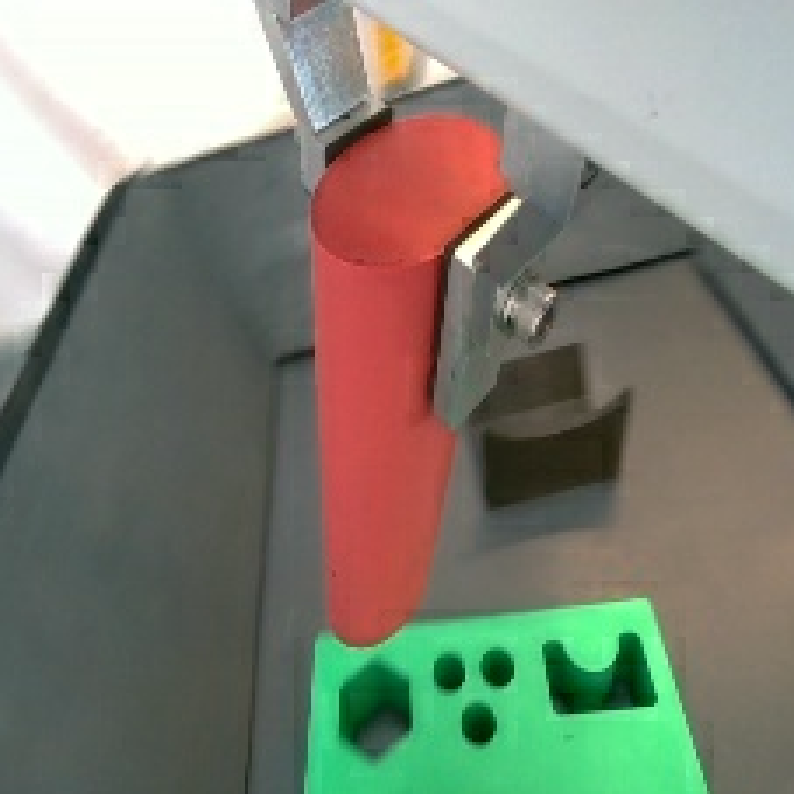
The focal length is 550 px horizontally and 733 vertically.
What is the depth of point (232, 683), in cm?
42.3
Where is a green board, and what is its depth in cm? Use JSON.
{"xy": [557, 750], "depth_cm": 32.3}
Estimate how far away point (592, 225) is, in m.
0.635
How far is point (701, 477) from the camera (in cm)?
46.4
